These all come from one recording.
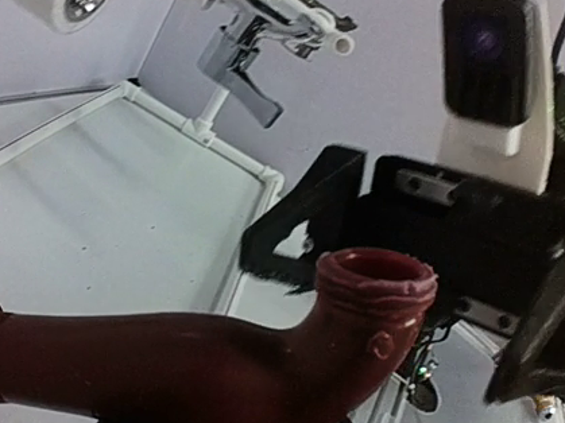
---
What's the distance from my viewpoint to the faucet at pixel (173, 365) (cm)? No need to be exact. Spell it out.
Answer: Seven centimetres.
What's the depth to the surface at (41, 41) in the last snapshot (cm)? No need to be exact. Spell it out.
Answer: Seventy centimetres.
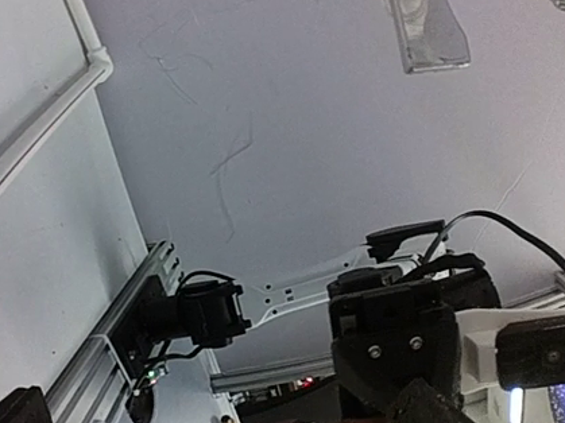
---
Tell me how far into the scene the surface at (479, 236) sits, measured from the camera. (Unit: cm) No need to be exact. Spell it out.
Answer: Seventy-eight centimetres.
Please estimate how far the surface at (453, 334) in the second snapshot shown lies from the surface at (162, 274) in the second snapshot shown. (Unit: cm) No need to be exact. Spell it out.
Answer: Sixty centimetres.
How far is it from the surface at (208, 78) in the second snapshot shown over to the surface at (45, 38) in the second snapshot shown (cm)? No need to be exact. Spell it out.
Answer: Twenty-seven centimetres.
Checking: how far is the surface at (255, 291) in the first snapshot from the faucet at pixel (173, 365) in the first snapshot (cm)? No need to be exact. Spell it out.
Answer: Sixty-one centimetres.
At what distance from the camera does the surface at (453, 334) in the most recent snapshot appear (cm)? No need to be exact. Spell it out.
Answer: Twenty-two centimetres.
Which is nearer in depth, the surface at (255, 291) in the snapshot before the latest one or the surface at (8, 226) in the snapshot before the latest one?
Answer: The surface at (8, 226) in the snapshot before the latest one.
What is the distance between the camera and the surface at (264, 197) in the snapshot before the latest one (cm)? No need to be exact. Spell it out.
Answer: Eighty-nine centimetres.
